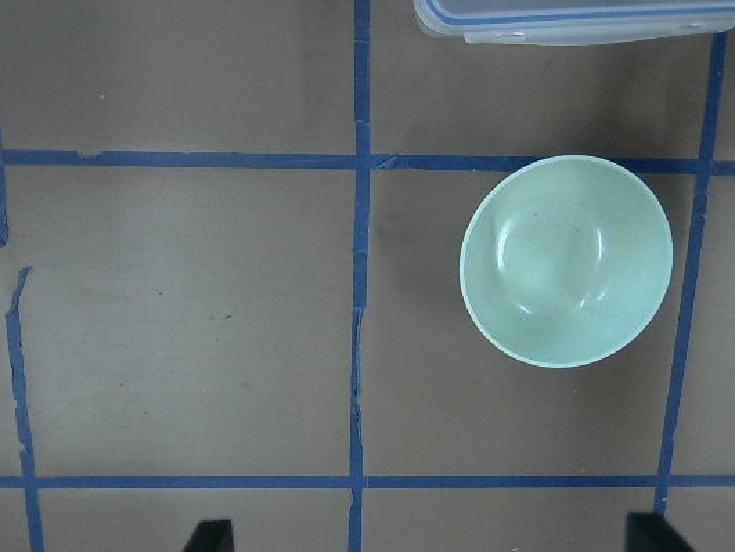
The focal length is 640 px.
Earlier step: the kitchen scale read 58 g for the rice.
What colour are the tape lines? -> Blue
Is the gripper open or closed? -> The gripper is open.
How far away from the viewer does the green bowl near (568, 260) sit? -> 45.0 centimeters
How much distance separates the camera from the spot at pixel (119, 411)? -> 47.3 centimeters
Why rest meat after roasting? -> Resting helps the meat keep its juices when it is cut.
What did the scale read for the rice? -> 58 g
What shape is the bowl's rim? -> Round
